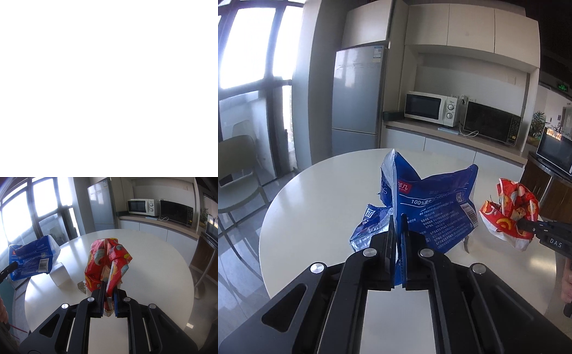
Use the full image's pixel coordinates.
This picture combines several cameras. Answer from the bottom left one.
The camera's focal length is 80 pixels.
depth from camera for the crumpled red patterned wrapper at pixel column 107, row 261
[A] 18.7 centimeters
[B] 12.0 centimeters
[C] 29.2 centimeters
B
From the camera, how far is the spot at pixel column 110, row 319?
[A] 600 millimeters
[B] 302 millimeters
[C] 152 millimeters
C
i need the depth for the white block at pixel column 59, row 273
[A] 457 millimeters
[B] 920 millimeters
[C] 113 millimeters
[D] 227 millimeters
D
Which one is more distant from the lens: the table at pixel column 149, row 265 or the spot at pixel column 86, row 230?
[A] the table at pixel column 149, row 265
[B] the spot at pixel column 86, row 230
B
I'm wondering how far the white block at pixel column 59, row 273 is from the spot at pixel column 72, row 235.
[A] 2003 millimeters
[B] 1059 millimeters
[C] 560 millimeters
A
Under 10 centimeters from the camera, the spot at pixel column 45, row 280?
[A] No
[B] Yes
A
